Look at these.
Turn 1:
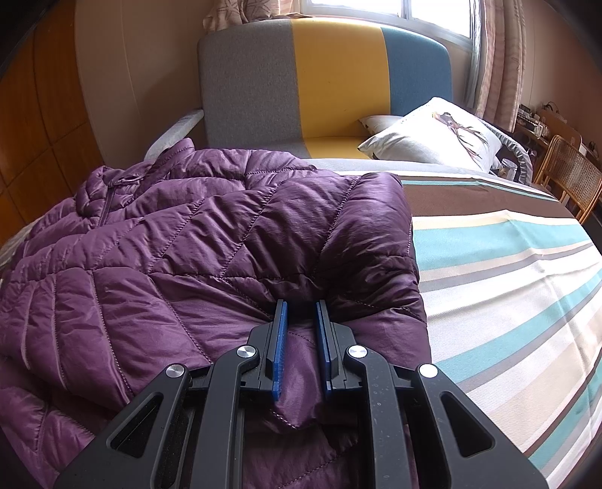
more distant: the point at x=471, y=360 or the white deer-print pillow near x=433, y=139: the white deer-print pillow near x=433, y=139
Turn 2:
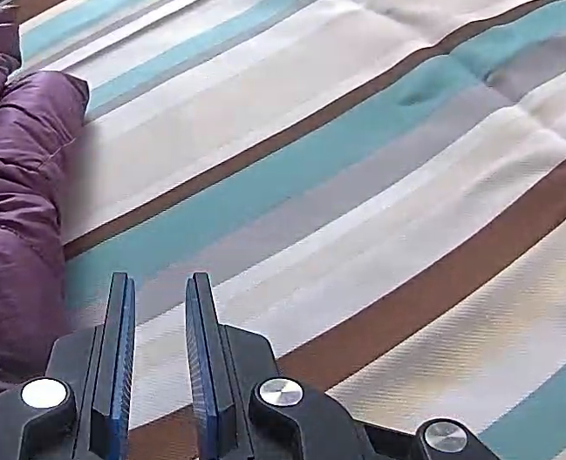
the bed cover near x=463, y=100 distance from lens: 19.5 centimeters
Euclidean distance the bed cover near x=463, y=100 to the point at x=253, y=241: 9.6 centimeters
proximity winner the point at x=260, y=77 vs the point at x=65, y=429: the point at x=65, y=429
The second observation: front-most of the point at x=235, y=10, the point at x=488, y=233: the point at x=488, y=233
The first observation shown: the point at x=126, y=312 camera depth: 9.7 centimeters
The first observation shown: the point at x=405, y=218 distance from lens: 12.3 centimeters
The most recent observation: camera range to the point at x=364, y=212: 17.4 centimeters
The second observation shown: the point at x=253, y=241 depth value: 17.5 centimeters
